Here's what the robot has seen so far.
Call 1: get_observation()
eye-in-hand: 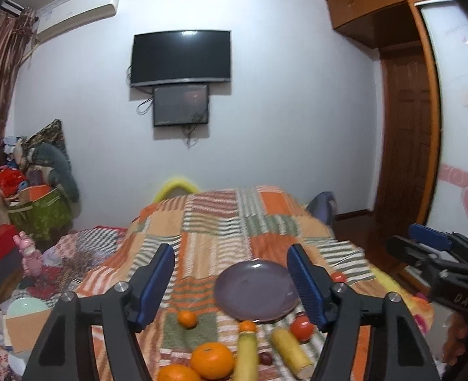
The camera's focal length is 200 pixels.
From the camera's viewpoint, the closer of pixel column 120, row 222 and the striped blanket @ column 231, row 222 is the striped blanket @ column 231, row 222.
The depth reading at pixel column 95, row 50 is one hundred one centimetres.
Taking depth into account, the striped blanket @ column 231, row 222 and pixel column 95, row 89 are one hundred forty-two centimetres apart.
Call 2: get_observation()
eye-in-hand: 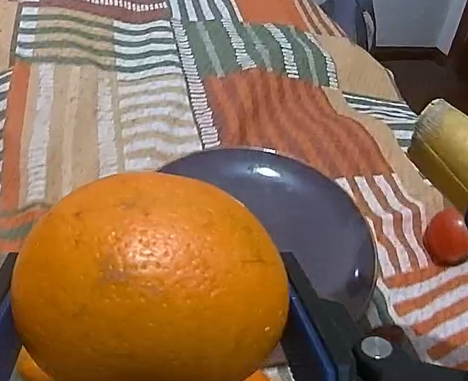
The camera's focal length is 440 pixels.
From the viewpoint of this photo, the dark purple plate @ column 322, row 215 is thirty-five centimetres away.
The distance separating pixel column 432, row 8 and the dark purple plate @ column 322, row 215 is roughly two hundred six centimetres.
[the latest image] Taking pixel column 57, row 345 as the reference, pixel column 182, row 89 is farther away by thirty-nine centimetres.
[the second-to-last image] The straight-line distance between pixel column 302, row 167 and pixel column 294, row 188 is twenty-one centimetres.
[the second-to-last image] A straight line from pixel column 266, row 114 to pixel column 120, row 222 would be one hundred forty-seven centimetres long.
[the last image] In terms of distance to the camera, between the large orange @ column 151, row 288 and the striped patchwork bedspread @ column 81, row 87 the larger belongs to the striped patchwork bedspread.
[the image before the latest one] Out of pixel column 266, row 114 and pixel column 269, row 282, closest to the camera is pixel column 269, row 282.
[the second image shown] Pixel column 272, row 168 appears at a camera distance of thirty-eight centimetres.
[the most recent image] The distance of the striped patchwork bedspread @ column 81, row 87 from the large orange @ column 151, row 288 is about forty centimetres.
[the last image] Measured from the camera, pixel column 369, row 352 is eight centimetres away.
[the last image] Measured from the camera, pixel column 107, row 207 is eight centimetres away.
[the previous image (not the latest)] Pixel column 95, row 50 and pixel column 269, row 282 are one hundred eighty-seven centimetres apart.
